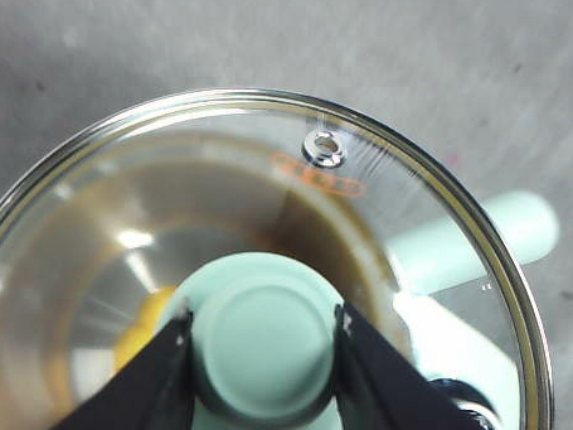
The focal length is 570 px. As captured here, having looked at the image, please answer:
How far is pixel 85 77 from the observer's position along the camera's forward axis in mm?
360

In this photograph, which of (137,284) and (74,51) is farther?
(74,51)

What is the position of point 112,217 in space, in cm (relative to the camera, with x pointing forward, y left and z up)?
(16.1, 4.9, -0.1)

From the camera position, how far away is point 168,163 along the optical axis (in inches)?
6.40

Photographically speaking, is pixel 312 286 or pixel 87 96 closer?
pixel 312 286

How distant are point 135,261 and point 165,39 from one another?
0.823ft

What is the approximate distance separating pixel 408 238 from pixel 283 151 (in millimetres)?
45

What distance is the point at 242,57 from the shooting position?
1.244ft

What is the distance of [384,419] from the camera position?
8.5 centimetres

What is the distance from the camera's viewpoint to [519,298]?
162 millimetres

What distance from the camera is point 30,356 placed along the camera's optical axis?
151mm

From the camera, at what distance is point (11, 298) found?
0.490ft

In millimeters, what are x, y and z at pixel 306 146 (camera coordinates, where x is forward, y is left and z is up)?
(170, -6, 20)

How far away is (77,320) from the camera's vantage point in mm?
157

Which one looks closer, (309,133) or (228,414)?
(228,414)

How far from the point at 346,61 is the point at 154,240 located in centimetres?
26.3

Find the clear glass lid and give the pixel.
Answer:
(106, 251)

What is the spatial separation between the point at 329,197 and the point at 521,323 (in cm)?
6.3
